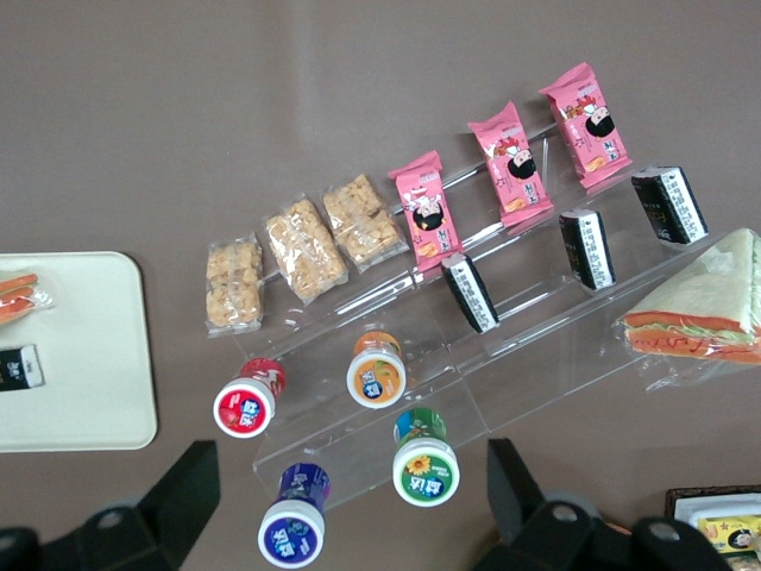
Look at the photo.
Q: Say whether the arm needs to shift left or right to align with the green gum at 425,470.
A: Right, as far as I can tell.
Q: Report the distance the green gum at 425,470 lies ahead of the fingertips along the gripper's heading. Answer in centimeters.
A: Looks like 20.4 centimeters.
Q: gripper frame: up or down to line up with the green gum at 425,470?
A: You'd move down.
